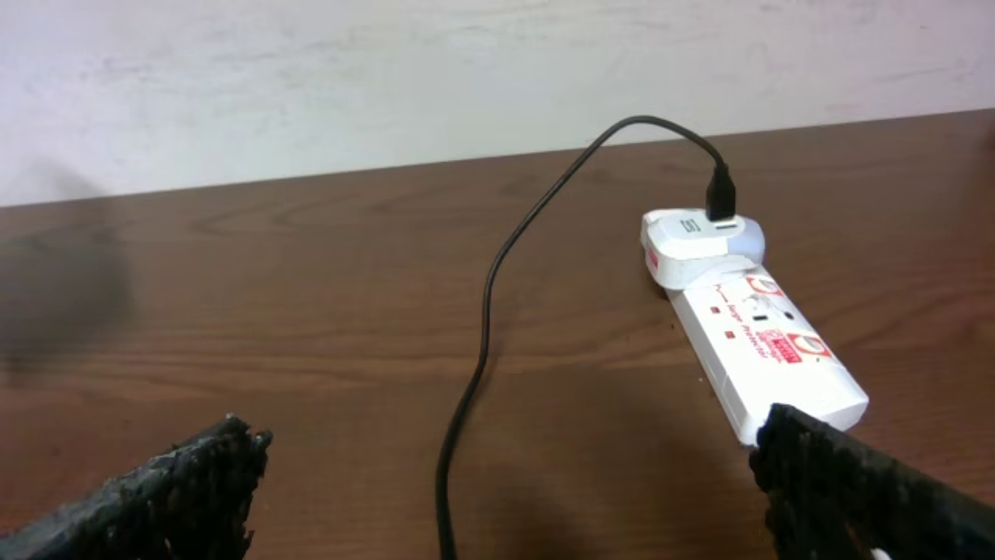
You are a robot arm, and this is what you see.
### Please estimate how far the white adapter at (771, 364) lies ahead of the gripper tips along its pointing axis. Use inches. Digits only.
6.0

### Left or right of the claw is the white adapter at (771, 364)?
right

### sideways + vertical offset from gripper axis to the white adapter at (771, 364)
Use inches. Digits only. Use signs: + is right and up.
[5.8, -3.2]

